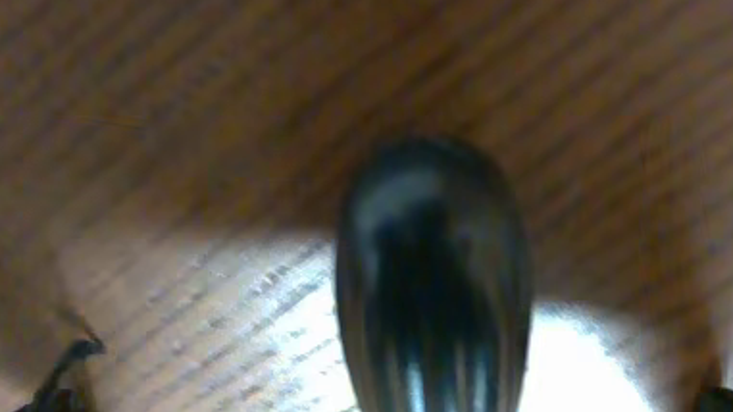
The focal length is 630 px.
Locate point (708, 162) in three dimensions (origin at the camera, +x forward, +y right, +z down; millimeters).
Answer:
(79, 44, -6)

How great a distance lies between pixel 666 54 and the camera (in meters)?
0.07

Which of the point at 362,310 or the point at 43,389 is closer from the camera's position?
the point at 362,310

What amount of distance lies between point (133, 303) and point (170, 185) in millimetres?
20

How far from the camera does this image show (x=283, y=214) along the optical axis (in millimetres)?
85

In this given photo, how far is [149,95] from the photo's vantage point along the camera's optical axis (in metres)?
0.08

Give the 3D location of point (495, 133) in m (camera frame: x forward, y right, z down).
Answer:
(0.079, 0.016, -0.009)

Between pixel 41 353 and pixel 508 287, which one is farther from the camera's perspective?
pixel 41 353

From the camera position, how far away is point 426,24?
7.5 centimetres

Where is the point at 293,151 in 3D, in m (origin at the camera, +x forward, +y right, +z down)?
(0.082, -0.009, -0.007)

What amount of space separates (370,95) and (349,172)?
1.1 centimetres

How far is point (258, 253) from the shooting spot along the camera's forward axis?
3.45 inches

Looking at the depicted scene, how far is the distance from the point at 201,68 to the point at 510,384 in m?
0.06

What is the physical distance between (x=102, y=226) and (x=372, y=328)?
0.136 feet

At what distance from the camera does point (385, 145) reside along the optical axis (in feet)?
0.26

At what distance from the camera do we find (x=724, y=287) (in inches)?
3.35

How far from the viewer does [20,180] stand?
3.38 inches

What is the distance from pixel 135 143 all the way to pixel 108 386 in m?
0.04

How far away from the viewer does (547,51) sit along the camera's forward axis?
75 millimetres

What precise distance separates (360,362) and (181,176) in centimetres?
3.4
